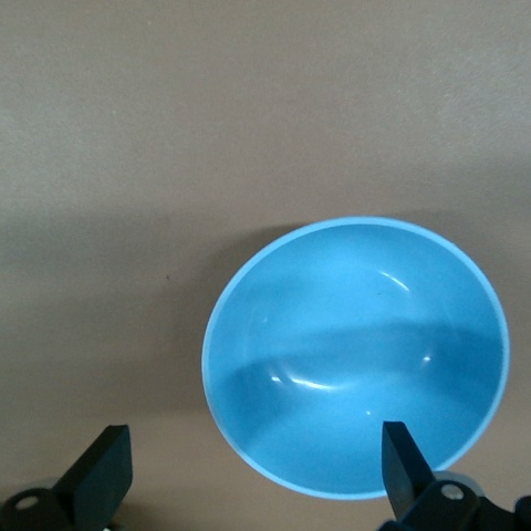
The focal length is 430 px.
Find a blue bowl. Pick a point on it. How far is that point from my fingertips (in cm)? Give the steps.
Where the fingertips would meet: pixel (258, 432), depth ≈ 16.4 cm
Blue bowl: pixel (360, 323), depth ≈ 23.1 cm
Forward = object depth - fingertip depth = 23.1 - 16.4 = 6.7 cm
Right of the fingertips ≈ 5.0 cm
Down from the fingertips ≈ -3.4 cm
Straight-line distance = √(forward² + right² + down²) = √(6.7² + 5.0² + (-3.4)²) = 9.0 cm
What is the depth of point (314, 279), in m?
0.22
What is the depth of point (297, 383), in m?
0.23
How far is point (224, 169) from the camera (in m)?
0.22
